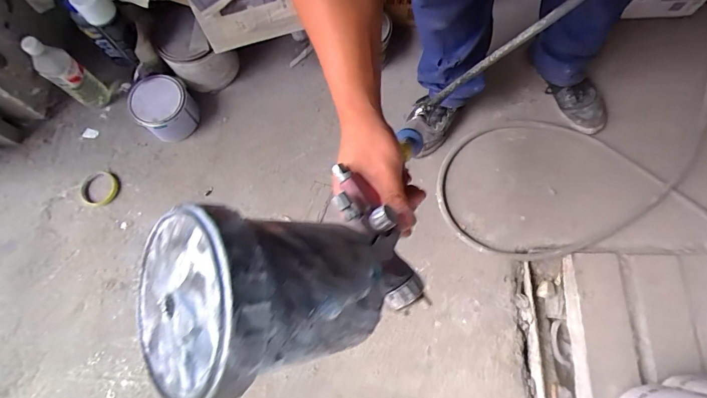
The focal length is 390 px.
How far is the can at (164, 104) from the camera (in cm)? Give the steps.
Edges: (128, 108), (198, 108)
Actual size ≈ 16.8 cm
Size in pixels = 198 − 128 = 70 px
Depth = focal length × actual size / size in pixels = 390 × 16.8 / 70 = 93.6 cm
